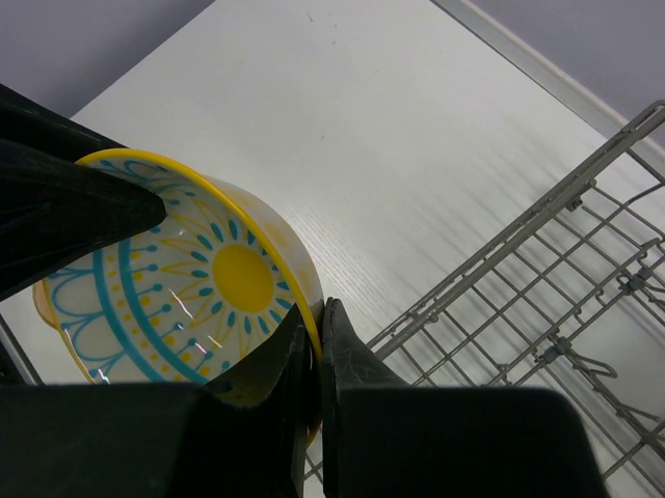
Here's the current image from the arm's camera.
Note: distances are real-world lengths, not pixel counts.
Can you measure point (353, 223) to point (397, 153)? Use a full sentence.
The segment joining point (353, 223) and point (397, 153) has a length of 10.5 centimeters.
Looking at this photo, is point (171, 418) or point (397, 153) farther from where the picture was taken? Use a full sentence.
Between point (171, 418) and point (397, 153), the object deeper in the scene is point (397, 153).
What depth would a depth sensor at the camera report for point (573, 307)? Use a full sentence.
Point (573, 307) lies at roughly 41.9 centimeters from the camera.
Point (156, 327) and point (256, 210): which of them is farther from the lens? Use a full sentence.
Between point (156, 327) and point (256, 210), the one lying at greater depth is point (156, 327).
